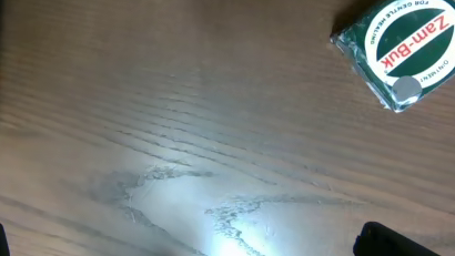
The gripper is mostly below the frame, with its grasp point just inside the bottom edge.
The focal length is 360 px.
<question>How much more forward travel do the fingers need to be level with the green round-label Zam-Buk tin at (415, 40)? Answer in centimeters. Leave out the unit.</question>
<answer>14.3</answer>
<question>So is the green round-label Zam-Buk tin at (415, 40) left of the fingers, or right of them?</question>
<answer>right</answer>
